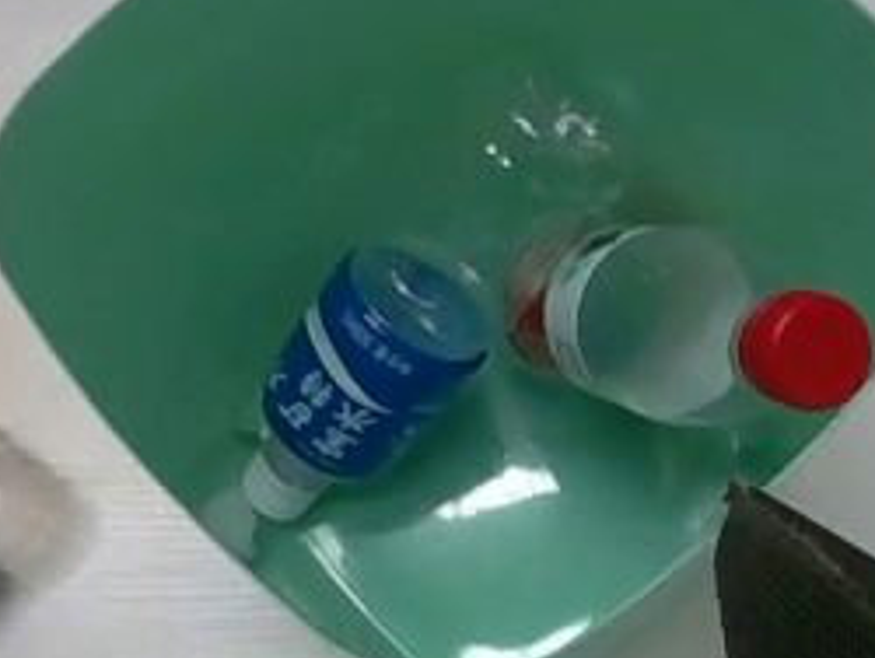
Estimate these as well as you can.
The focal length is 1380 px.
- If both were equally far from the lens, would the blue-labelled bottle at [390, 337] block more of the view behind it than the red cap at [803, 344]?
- Yes
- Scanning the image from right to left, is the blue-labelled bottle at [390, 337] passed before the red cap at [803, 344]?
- No
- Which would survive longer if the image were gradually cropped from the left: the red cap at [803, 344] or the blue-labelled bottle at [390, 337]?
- The red cap
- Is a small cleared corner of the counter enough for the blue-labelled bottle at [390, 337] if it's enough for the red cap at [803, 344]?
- No
